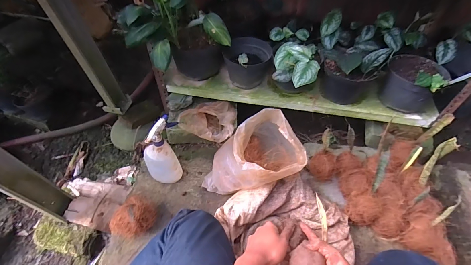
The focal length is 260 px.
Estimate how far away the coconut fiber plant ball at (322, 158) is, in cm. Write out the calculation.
Edge pixels: (331, 130), (309, 172)
True span ≈ 15.8 cm
Span in pixels = √((331 - 309)² + (172 - 130)²) = 47 px
Distance from the camera = focal length · true span / span in pixels = 260 · 15.8 / 47 = 87.4 cm
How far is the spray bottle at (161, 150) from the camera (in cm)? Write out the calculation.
Edge pixels: (158, 119), (176, 182)
True span ≈ 20.9 cm
Span in pixels = √((176 - 158)² + (182 - 119)²) = 66 px
Distance from the camera = focal length · true span / span in pixels = 260 · 20.9 / 66 = 82.3 cm
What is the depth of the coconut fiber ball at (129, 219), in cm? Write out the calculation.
Edge pixels: (110, 219), (156, 218)
True span ≈ 13.7 cm
Span in pixels = √((156 - 110)² + (219 - 218)²) = 46 px
Distance from the camera = focal length · true span / span in pixels = 260 · 13.7 / 46 = 77.4 cm
